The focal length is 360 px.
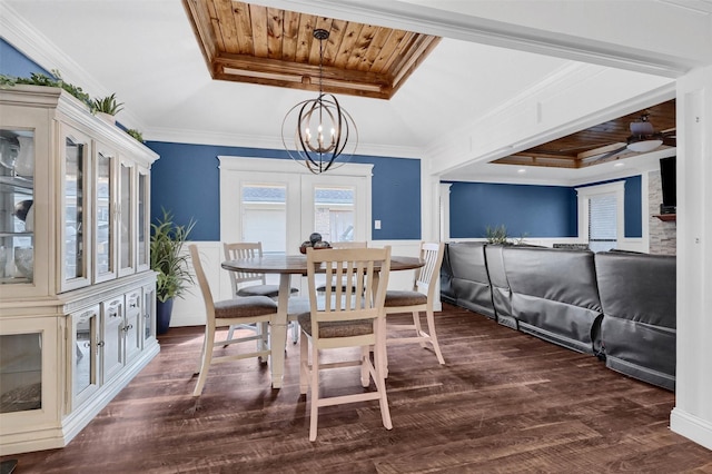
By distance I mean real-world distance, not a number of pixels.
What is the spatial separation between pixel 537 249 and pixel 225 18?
3434 mm

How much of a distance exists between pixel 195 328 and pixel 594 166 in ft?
22.4

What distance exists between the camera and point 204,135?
14.3 feet

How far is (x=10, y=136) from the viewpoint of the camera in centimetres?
186

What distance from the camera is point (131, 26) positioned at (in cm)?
258

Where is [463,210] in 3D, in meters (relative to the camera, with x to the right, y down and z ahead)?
(2.16, -0.53, 7.22)

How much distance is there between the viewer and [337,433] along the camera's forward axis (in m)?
1.97

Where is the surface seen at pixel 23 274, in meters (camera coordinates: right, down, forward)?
(-1.74, 0.20, 1.88)

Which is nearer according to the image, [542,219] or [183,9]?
[183,9]

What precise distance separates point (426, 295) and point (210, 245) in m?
2.80

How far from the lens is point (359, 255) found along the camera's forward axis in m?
2.02

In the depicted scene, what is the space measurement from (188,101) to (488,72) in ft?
9.71

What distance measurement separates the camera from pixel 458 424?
205 centimetres

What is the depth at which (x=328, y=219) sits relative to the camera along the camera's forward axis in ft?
15.8

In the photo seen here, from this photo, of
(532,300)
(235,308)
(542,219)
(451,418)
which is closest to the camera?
(451,418)

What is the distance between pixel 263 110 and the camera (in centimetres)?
400

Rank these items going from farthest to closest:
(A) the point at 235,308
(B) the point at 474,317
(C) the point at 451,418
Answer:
(B) the point at 474,317 > (A) the point at 235,308 > (C) the point at 451,418

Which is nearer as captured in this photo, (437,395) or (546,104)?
(437,395)

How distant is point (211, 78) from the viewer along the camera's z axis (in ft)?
11.3

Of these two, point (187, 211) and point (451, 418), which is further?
point (187, 211)

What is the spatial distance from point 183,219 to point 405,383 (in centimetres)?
327

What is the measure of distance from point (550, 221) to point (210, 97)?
23.0ft

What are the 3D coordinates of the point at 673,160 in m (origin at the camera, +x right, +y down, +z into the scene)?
(4.97, -1.19, 5.61)
